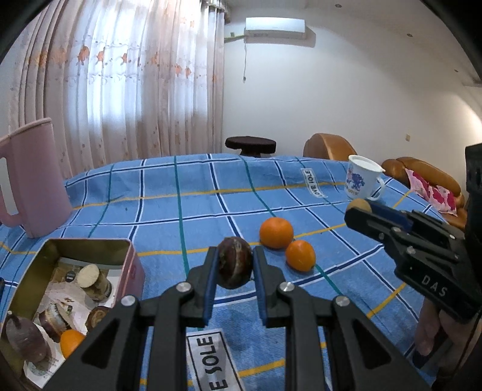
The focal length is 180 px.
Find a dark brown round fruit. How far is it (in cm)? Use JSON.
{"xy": [234, 261], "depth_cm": 11.7}
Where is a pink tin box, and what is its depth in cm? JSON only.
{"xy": [132, 265], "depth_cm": 15.5}
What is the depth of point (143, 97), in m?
1.066
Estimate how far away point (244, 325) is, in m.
0.144
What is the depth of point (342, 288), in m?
0.177
